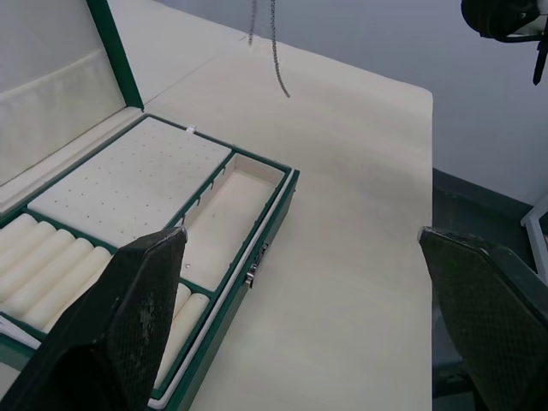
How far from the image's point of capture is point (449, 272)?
0.274ft

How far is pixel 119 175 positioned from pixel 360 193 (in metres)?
0.259

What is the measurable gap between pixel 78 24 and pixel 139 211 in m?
0.171

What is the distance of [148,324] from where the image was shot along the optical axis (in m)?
0.072

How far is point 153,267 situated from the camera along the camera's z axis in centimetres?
7.6

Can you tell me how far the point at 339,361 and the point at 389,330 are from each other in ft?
0.178

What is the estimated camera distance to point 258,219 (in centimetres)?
25.7

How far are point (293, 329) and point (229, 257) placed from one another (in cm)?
8.0

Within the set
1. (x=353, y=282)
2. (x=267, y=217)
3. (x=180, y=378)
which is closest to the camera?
(x=180, y=378)

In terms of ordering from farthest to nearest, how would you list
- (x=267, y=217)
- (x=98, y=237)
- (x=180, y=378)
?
1. (x=267, y=217)
2. (x=98, y=237)
3. (x=180, y=378)

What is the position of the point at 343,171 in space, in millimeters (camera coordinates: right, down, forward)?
(87, -40, 422)

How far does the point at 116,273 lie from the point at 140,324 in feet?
0.038

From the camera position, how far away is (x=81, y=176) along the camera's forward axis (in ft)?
0.846

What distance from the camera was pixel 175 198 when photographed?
26.0 centimetres

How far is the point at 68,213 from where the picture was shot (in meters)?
0.232

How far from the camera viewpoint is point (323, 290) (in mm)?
295

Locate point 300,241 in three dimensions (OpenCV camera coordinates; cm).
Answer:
(2.5, 3.7, 33.1)

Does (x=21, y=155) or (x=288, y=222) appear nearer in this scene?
(x=21, y=155)

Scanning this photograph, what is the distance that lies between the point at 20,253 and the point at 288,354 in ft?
0.630

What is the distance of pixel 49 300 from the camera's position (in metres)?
0.190

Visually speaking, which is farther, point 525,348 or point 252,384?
point 252,384

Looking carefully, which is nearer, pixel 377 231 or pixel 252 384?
pixel 252 384

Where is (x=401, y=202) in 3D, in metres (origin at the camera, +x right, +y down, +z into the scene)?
(0.150, -0.001, 0.398)
